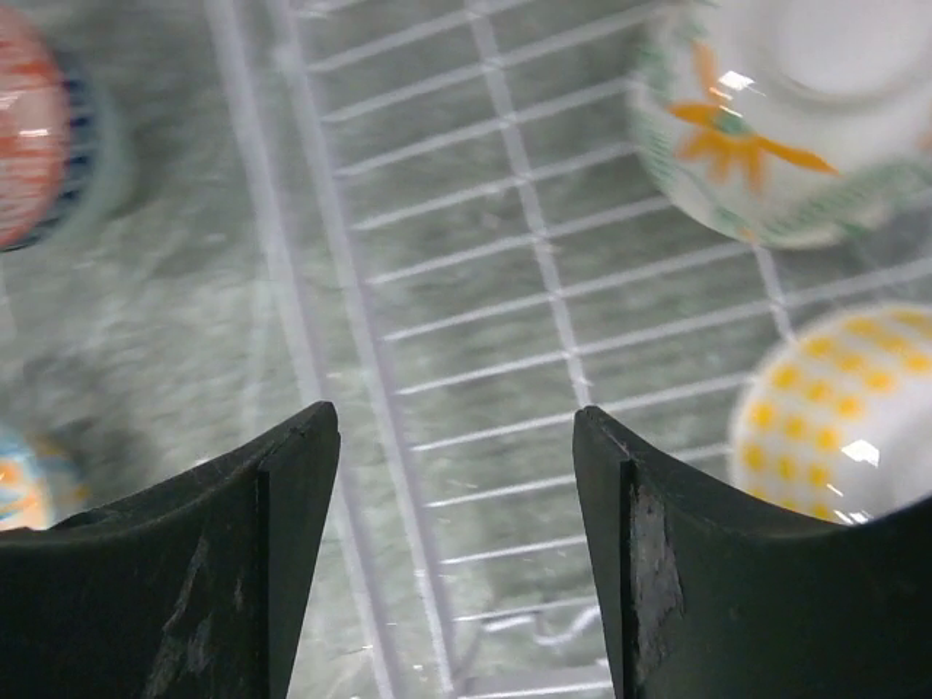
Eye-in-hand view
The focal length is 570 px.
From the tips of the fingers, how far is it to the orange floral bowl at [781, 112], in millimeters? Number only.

137

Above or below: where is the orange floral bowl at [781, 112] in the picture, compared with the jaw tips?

above

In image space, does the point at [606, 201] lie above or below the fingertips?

above

